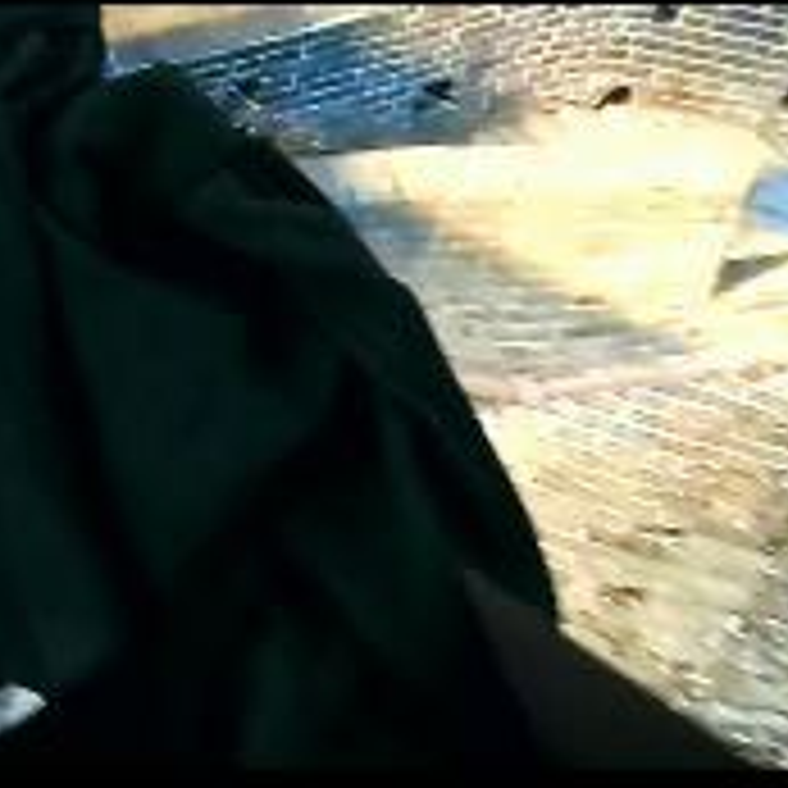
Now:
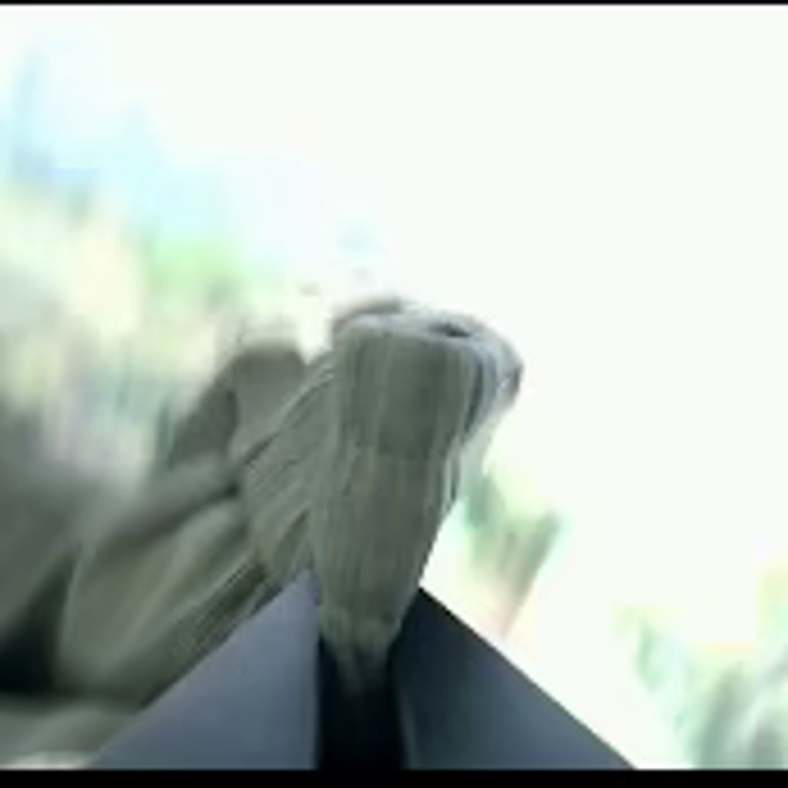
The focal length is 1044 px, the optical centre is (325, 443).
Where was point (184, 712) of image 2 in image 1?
on the gripper
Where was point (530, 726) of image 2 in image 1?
on the gripper
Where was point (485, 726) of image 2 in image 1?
on the gripper
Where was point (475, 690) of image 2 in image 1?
on the gripper
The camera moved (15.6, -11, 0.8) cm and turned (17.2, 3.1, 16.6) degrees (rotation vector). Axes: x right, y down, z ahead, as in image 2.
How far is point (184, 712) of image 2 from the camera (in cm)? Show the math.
Match in image 1: it moves with the camera, so can't triangulate
Depth ≈ 10.9 cm
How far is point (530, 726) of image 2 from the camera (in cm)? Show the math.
Match in image 1: it moves with the camera, so can't triangulate
Depth ≈ 11.6 cm
